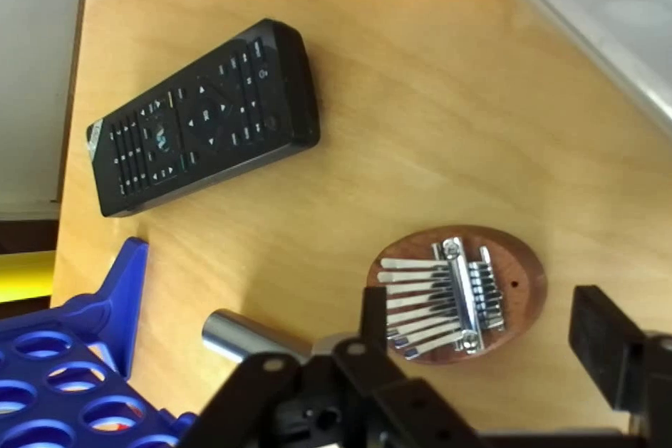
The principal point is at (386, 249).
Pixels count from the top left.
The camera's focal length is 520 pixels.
What translation vector, in millimeters, points from the camera to the black remote? Axes: x right, y up, z forward.

(-73, 61, 238)

Relative to the camera, what is the 3D location of the brown disc? Give three values in millimeters along the axes x right, y up, z forward.

(48, -11, 186)

